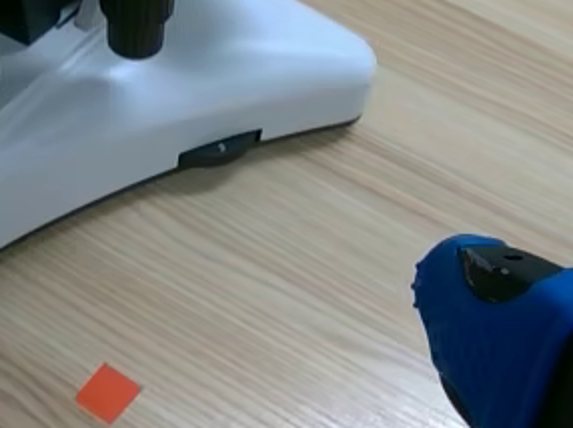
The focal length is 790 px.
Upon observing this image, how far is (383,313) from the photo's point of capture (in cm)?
35.3

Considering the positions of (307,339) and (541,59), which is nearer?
(307,339)

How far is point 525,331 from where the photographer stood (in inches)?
4.02

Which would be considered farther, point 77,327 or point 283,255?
point 283,255

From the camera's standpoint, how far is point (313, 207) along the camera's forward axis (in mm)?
381

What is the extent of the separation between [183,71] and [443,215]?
0.147 m

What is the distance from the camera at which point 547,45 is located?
1.595 feet

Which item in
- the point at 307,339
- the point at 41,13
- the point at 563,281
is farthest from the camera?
the point at 307,339

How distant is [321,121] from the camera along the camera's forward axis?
0.396 meters

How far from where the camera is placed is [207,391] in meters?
0.314

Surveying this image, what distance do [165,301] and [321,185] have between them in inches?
4.02

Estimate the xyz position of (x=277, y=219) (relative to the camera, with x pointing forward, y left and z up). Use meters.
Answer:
(0.373, 0.005, -0.003)

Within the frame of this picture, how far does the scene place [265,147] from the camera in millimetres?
398

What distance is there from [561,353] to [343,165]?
12.07 inches

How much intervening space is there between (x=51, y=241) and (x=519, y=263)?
0.271m

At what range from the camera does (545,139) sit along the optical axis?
437mm

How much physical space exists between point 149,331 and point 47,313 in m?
0.044

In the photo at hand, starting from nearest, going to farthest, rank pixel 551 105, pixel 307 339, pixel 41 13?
pixel 41 13, pixel 307 339, pixel 551 105

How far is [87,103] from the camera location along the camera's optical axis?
0.313 meters

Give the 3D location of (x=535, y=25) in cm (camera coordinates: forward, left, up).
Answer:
(49.7, -15.1, 11.5)

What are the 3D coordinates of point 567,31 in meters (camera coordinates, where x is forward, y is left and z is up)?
(0.498, -0.171, 0.112)

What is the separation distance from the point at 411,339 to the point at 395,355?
0.46 inches

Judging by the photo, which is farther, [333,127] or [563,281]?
[333,127]
